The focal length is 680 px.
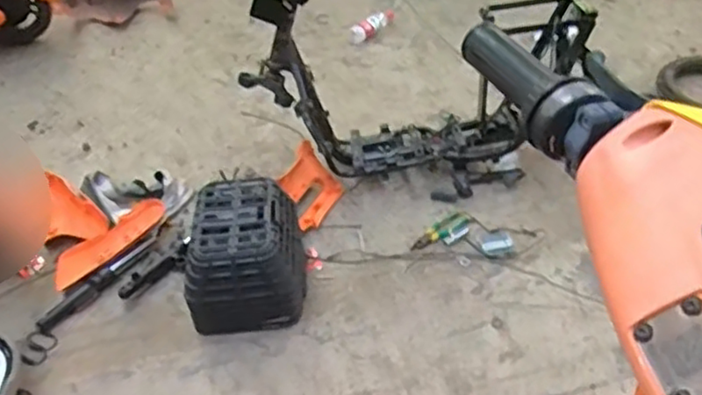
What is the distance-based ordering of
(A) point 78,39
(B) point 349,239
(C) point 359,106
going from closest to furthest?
(B) point 349,239 < (C) point 359,106 < (A) point 78,39

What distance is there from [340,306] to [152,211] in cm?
56.0

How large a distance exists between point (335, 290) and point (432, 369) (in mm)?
323

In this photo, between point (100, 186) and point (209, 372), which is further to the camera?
point (100, 186)

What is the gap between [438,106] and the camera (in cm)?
224.2

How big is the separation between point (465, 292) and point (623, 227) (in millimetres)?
1342

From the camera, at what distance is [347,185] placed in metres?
1.941

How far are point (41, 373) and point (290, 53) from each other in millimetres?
980

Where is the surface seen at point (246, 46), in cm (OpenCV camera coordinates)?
(-38.2, -55.1, 247.0)

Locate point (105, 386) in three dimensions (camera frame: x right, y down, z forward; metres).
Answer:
(-0.539, 0.415, 1.490)

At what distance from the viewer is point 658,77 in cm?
226.2

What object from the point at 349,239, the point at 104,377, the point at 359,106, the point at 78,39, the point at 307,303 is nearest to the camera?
the point at 104,377

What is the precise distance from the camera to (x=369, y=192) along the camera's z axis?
194.0 centimetres

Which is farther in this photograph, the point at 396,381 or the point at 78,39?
the point at 78,39

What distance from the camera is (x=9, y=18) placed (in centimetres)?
229.0

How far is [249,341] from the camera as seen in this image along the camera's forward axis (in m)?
1.575

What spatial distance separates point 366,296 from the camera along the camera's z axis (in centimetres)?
170.4

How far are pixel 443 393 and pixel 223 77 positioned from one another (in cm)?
137.6

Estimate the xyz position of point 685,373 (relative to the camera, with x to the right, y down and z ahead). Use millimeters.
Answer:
(147, 78, 299)

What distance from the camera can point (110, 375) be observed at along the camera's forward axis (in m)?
1.507

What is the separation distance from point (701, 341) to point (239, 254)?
4.114 feet

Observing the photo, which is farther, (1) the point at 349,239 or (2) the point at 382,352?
(1) the point at 349,239

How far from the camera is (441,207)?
1919mm
